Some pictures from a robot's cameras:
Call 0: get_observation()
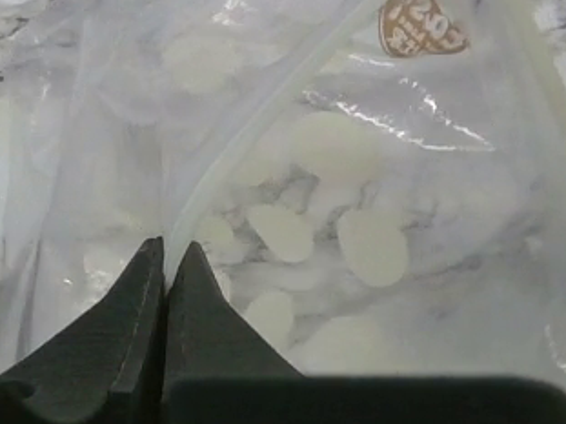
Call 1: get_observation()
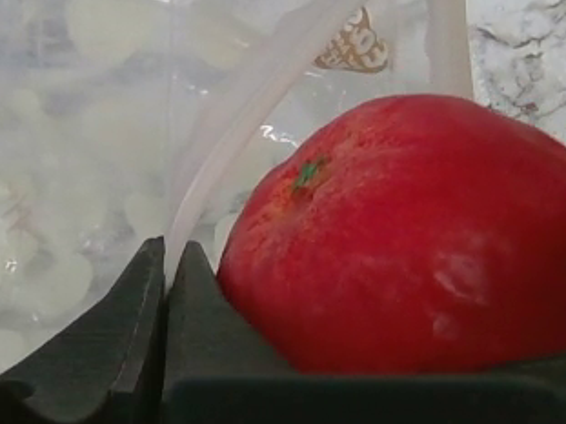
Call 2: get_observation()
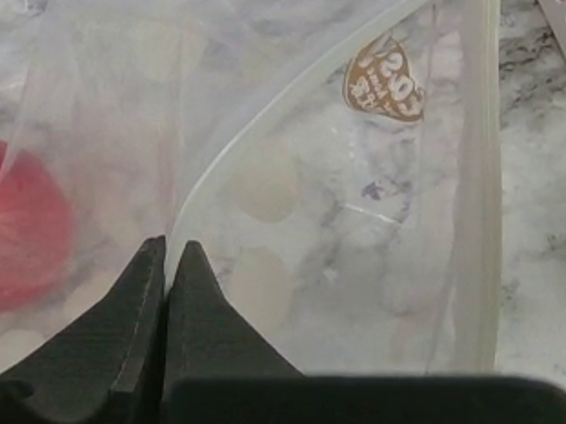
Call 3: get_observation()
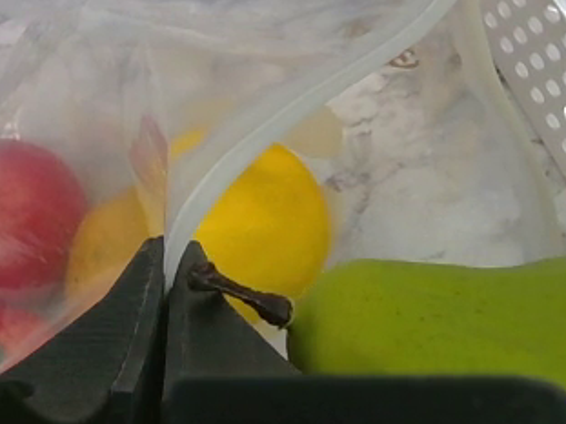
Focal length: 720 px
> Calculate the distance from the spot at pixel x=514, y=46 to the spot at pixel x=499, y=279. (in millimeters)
281 millimetres
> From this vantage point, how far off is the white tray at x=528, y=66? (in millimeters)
365 millimetres
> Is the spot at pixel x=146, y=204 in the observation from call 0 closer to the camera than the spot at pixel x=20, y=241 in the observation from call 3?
no
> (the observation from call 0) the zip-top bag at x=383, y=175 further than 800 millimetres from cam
no
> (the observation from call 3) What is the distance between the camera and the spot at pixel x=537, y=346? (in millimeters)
105 millimetres
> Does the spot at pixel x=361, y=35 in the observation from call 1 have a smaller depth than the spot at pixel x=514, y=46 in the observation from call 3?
yes
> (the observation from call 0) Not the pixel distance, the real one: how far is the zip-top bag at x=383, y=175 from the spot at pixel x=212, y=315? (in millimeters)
255 millimetres
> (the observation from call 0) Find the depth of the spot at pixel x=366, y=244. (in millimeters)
342 millimetres
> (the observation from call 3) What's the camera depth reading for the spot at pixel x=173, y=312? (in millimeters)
103 millimetres
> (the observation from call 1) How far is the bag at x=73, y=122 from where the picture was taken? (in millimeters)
321 millimetres
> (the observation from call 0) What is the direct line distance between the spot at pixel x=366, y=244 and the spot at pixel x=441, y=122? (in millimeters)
69 millimetres
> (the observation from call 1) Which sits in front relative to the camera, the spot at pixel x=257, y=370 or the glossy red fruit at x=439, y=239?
the spot at pixel x=257, y=370
